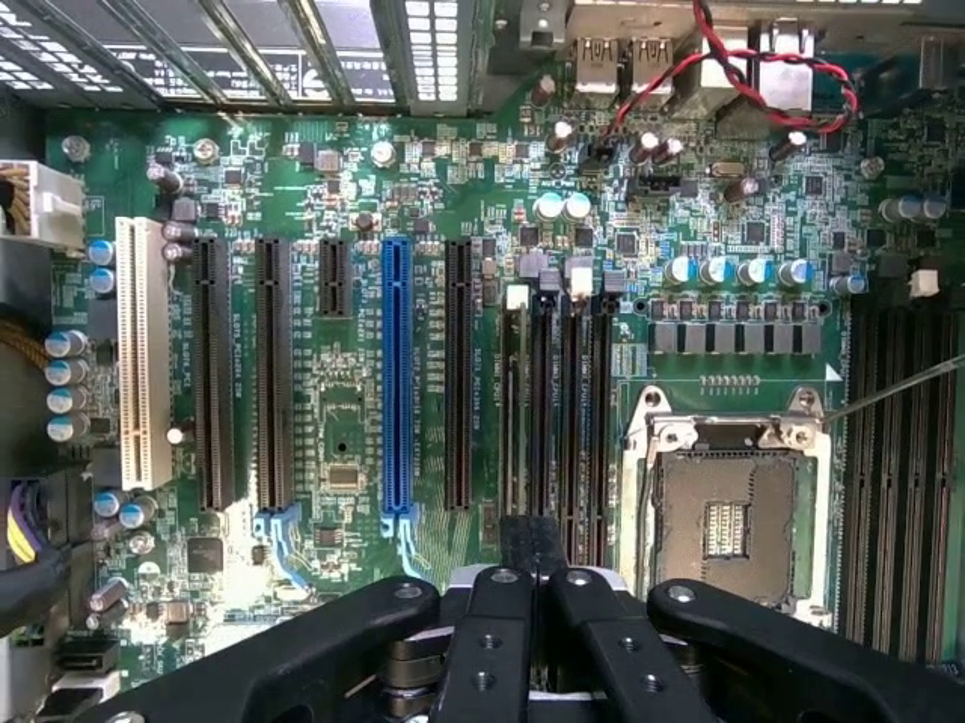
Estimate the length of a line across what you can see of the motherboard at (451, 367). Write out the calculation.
Physical size: about 27.2 cm
Endpoints: (60, 400), (850, 334)
Size in pixels = sqrt((850 - 60)^2 + (400 - 334)^2) = 793 px
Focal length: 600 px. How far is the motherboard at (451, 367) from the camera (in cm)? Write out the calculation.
Depth = focal length * physical size / size in pixels = 600 * 27.2 / 793 = 20.6 cm
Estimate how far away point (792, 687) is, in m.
0.08
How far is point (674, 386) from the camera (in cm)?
21.0
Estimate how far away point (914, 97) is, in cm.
19.2
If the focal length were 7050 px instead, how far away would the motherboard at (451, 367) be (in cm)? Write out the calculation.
Depth = focal length * physical size / size in pixels = 7050 * 27.2 / 793 = 241.8 cm
